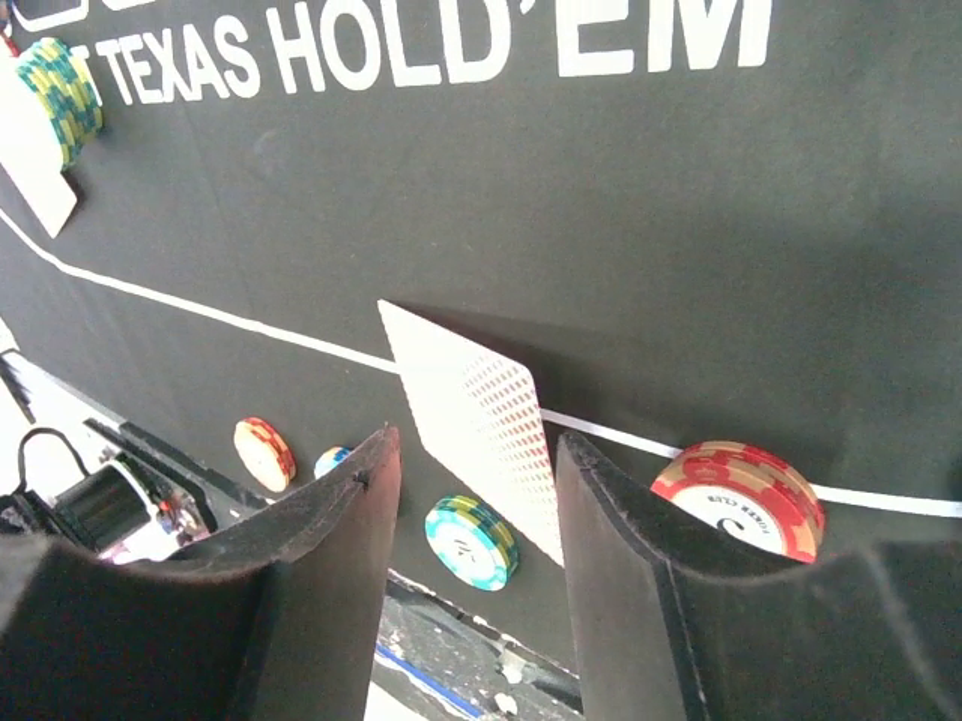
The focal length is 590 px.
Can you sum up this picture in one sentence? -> A dark two-fingered gripper is positioned around a tilted playing card on a black poker mat, with stacks of poker chips nearby.
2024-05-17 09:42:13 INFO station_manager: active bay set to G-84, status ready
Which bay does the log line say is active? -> G-84
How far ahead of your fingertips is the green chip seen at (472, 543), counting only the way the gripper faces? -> 12 mm
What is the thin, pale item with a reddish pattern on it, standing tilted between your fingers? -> A playing card
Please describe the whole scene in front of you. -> My two dark gripper fingers reach over a black mat with large white lettering and a thin white line, with a tilted card between them. Round chips in red, orange, green, yellow and blue sit around the mat, some of them stacked. Beyond the mat's edge at the lower left are dark equipment and a cable.
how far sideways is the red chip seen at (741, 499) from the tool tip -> Right 62 mm
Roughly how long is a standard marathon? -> About 42.2 kilometres
